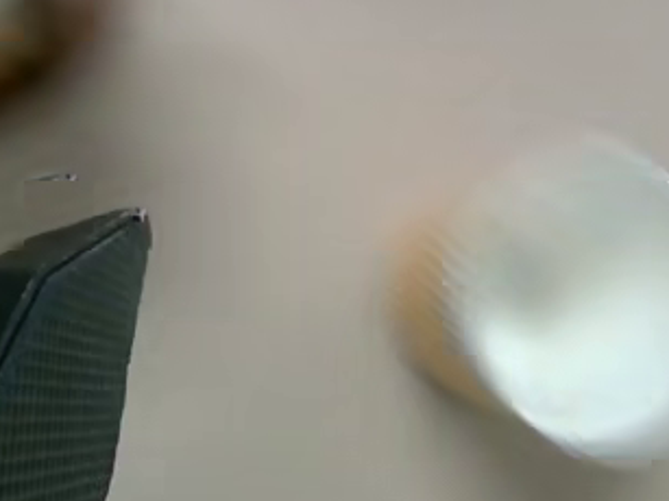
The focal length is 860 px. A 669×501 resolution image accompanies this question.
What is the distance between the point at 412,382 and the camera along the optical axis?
0.284 meters

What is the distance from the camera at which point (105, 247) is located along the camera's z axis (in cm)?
9.1

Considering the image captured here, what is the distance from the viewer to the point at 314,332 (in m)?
0.275

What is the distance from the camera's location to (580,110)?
1.005 feet

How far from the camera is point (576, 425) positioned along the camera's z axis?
228 millimetres

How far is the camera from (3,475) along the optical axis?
0.068m

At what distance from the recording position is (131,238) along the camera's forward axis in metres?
0.100

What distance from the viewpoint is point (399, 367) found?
283mm

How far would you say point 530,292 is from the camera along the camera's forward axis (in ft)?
0.932
